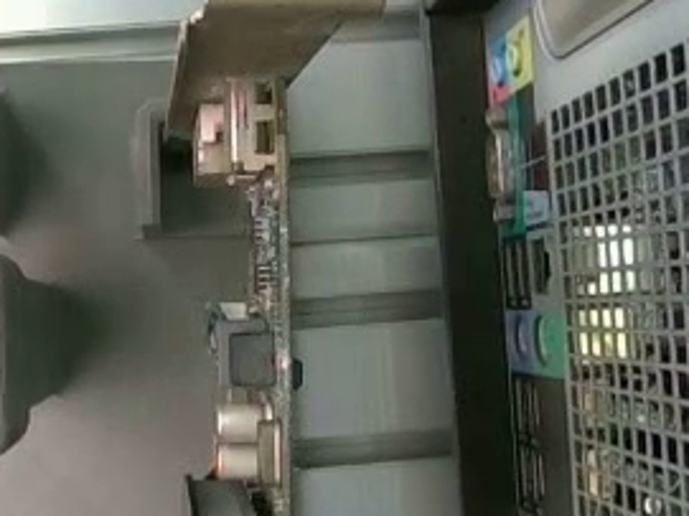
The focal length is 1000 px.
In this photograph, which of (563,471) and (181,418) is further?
(181,418)

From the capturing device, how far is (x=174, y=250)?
0.901ft

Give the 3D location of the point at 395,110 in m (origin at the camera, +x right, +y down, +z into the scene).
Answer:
(0.013, -0.041, 0.290)

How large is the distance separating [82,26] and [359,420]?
13.6cm

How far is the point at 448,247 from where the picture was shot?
10.71 inches

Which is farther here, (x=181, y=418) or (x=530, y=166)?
(x=181, y=418)

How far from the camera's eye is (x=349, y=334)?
28.6 cm

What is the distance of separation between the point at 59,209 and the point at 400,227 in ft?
0.313

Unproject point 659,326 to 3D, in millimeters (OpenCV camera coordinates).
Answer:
(57, 13, 193)

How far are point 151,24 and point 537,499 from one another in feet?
0.541

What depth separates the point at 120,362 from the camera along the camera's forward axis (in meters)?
0.270

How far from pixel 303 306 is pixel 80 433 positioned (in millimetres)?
72

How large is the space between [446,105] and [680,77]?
0.100 meters

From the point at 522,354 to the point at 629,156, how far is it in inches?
3.00

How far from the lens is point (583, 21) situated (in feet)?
0.741

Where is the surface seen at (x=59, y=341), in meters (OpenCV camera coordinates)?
(-0.078, 0.023, 0.265)

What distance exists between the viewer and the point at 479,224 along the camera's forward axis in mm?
272

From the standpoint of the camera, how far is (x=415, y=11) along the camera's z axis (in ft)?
0.953

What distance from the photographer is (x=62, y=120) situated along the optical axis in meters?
0.272

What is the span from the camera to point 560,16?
0.770 ft
